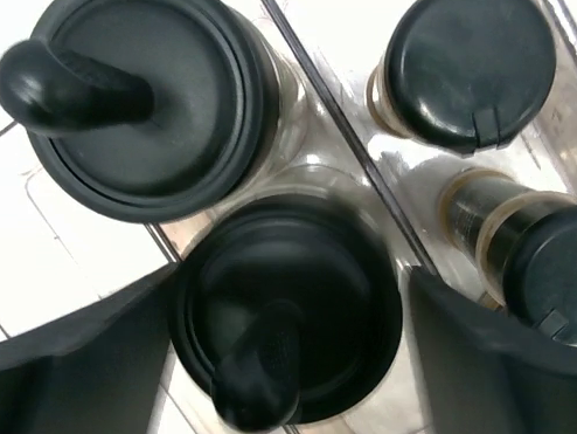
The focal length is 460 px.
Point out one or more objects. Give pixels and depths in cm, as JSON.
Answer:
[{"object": "black-capped jar", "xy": [286, 342], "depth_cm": 9.5}]

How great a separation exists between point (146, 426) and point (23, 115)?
84 mm

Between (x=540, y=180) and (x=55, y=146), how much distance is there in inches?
7.84

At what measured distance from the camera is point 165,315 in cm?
13.3

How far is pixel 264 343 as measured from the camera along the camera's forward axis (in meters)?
0.09

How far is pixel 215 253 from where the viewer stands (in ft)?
0.38

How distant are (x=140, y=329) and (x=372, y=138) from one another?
140 mm

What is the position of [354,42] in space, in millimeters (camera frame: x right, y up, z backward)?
(30, 79, -207)

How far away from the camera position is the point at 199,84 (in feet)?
0.35

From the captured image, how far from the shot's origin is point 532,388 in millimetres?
63

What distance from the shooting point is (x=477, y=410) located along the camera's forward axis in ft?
0.28

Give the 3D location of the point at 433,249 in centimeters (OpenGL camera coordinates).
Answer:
(7.1, -1.6, -21.9)

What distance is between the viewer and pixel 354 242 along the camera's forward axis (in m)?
0.11

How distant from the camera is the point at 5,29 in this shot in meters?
0.23

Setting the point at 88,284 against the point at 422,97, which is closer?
the point at 422,97

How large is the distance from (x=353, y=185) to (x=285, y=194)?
0.336ft

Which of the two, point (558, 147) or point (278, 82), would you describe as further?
point (558, 147)

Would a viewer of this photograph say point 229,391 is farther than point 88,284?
No
